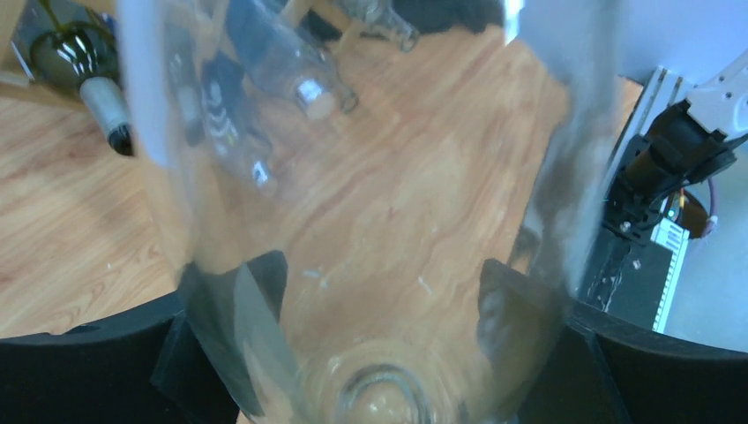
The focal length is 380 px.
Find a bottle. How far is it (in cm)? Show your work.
Pixel: (63, 39)
Endpoints: (64, 96), (114, 39)
Apparent size = √((114 - 64)² + (96 - 39)²) = 76 px
Actual size ≈ 6.5 cm
Depth = focal length × actual size / apparent size = 380 × 6.5 / 76 = 32.5 cm
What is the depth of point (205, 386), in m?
0.095
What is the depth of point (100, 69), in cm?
32.1
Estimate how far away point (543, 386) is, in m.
0.097
